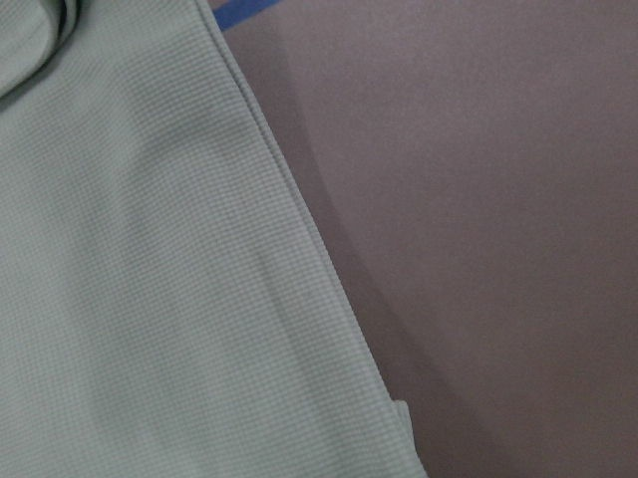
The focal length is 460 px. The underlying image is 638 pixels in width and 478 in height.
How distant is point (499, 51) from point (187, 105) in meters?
0.113

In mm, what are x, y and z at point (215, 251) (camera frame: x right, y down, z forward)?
(-38, 5, 170)

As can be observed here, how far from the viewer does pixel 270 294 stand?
16.4 centimetres

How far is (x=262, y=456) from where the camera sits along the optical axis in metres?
0.162

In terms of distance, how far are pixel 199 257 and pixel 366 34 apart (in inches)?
4.07

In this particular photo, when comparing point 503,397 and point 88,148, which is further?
point 88,148

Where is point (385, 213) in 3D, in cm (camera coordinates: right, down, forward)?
(2.4, -0.9, 16.7)

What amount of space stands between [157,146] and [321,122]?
0.206 feet

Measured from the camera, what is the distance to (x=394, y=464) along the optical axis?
14.8 centimetres

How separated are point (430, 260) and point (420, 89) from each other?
62mm

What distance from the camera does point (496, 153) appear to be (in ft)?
0.527

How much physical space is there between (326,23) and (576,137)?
0.098 metres

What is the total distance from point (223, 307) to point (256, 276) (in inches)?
0.68

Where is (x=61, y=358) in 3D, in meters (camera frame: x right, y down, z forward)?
(-0.104, 0.049, 0.185)

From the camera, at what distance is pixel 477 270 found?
0.161m

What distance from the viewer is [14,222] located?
0.638 ft

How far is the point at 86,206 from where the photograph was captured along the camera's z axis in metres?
0.186

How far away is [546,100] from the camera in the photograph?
158mm

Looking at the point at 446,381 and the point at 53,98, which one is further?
the point at 53,98

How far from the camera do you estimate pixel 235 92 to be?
16.9cm

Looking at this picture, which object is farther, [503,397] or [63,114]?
[63,114]
